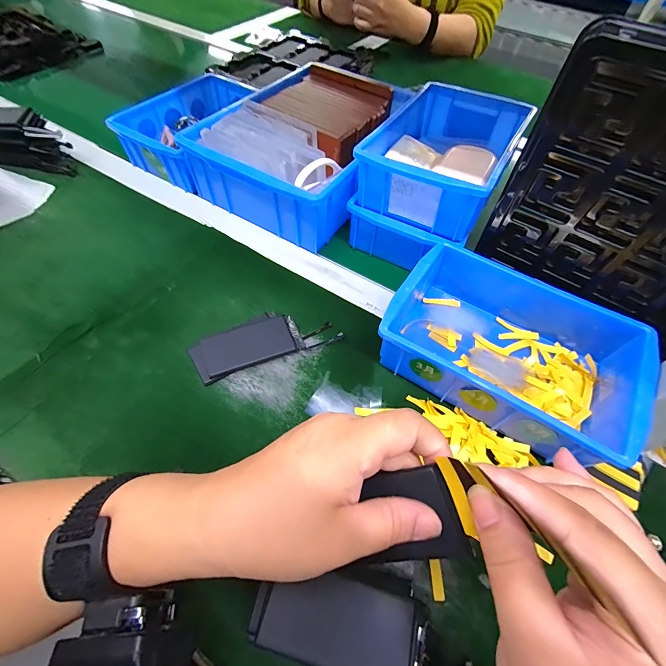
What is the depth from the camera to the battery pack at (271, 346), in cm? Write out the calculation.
Edge pixels: (195, 368), (330, 322)
Actual size across the line of sight ≈ 14.0 cm
Size in pixels = √((330 − 195)² + (368 − 322)²) = 143 px
Focal length ≈ 340 px
Depth = focal length × actual size / size in pixels = 340 × 14.0 / 143 = 33.3 cm
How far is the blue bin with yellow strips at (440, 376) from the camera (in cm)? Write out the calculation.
Edge pixels: (383, 315), (651, 426)
Actual size across the line of sight ≈ 26.1 cm
Size in pixels = √((651 − 383)² + (426 − 315)²) = 290 px
Depth = focal length × actual size / size in pixels = 340 × 26.1 / 290 = 30.6 cm
